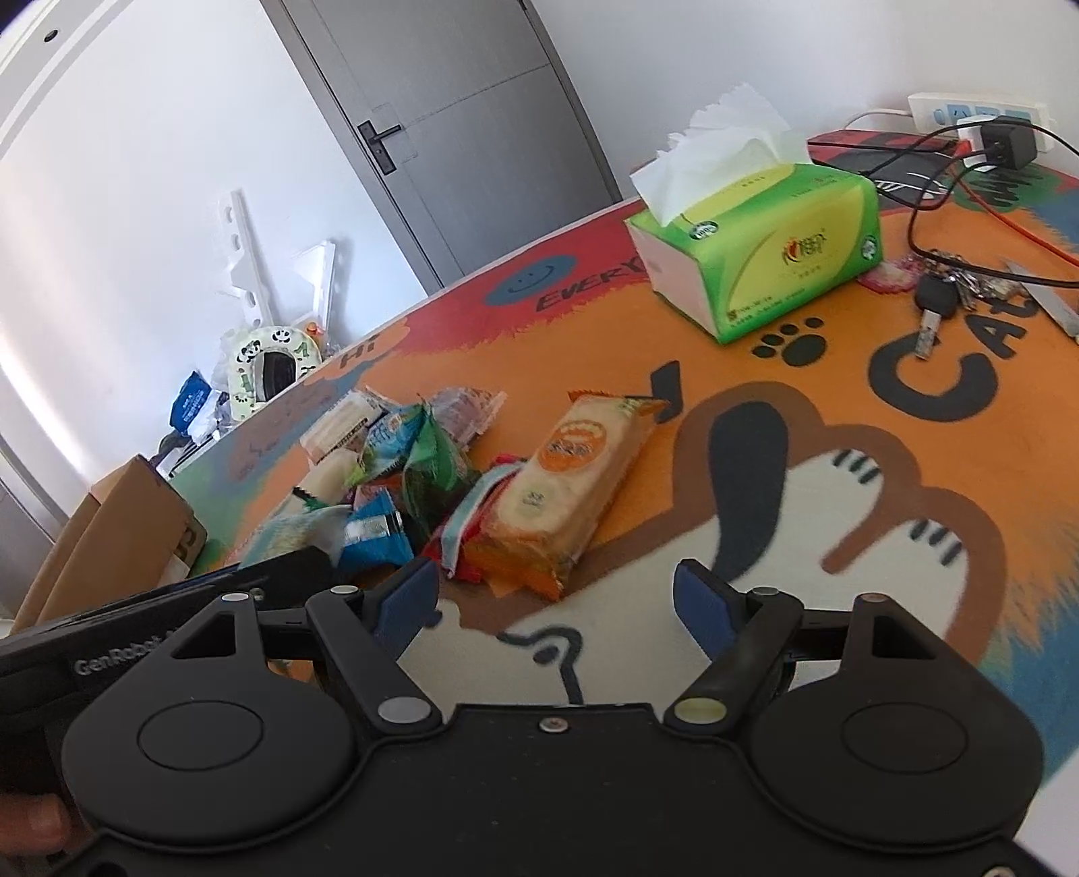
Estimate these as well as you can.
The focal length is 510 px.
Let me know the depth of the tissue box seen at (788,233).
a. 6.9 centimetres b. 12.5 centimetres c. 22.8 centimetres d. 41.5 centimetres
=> c. 22.8 centimetres
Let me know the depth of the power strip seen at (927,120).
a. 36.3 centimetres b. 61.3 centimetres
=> a. 36.3 centimetres
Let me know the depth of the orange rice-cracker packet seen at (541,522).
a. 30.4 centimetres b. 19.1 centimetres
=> b. 19.1 centimetres
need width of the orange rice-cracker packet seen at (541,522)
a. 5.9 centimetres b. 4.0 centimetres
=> b. 4.0 centimetres
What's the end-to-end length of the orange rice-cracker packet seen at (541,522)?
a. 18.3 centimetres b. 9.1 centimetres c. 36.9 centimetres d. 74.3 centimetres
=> b. 9.1 centimetres
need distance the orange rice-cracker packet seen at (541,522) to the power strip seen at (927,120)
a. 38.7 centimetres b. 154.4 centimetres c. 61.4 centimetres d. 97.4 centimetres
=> c. 61.4 centimetres
